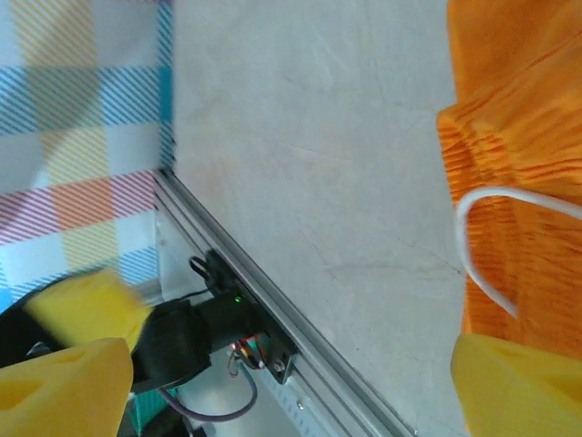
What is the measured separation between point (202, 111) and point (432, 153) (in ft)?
1.023

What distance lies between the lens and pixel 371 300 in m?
0.296

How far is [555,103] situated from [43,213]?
64.3 cm

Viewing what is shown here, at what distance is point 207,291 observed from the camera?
0.536m

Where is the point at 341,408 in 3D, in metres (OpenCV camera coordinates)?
(0.050, 0.186, 0.354)

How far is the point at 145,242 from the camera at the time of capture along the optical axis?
2.328 ft

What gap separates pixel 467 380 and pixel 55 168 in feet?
1.985

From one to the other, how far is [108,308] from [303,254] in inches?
8.31

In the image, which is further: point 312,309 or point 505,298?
point 312,309

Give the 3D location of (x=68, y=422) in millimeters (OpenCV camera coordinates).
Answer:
(-43, 39, 69)

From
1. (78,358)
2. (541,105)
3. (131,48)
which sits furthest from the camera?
(131,48)

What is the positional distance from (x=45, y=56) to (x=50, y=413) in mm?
532

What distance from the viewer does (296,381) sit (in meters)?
0.418

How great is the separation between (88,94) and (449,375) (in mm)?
551

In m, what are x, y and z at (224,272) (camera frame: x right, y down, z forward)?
(-0.089, 0.072, 0.486)

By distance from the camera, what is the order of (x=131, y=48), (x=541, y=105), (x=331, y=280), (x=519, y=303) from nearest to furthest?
(x=541, y=105)
(x=519, y=303)
(x=331, y=280)
(x=131, y=48)

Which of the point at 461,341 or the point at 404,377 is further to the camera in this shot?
the point at 404,377

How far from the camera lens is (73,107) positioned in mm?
504

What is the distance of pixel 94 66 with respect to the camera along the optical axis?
0.493 m

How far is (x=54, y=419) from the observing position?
0.065 m

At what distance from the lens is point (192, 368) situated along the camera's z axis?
1.246ft

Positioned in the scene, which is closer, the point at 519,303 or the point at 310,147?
the point at 519,303

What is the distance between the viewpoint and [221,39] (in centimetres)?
37.5
